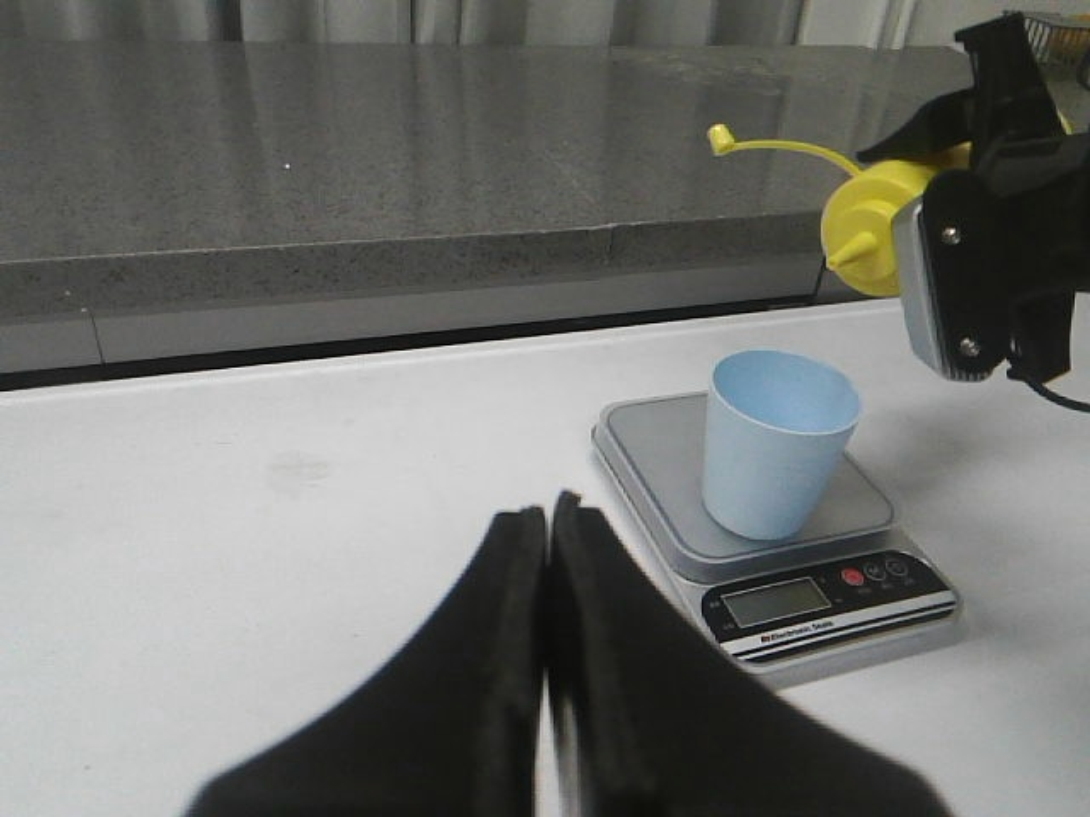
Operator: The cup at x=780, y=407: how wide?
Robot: I'd estimate 6.5cm.
